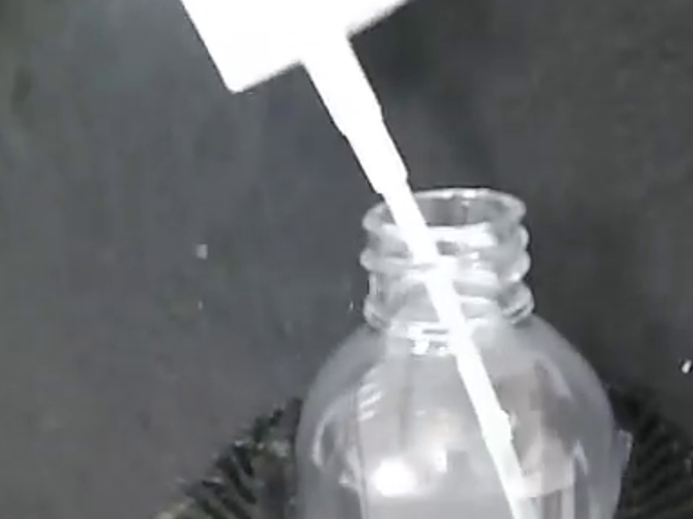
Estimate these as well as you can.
Tell me how far it is between the surface at [263, 84] and the surface at [313, 279].
=> 3.0 centimeters
depth of the surface at [489, 462]
=> 10.3 centimeters
Is the surface at [223, 149] less than 6.9 centimeters away from where the picture was taken?
=> no
What's the straight distance from the surface at [223, 149] over to the surface at [626, 111]?
=> 5.6 centimeters
Please tell me the depth of the surface at [625, 270] as seen from the camera.
=> 11.2 centimeters
what's the real distance the surface at [489, 462] to the surface at [216, 28]
=> 6.7 centimeters
the camera and the surface at [313, 279] less than 30 centimeters apart?
=> yes
i need the depth for the surface at [626, 111]
=> 10.3 centimeters
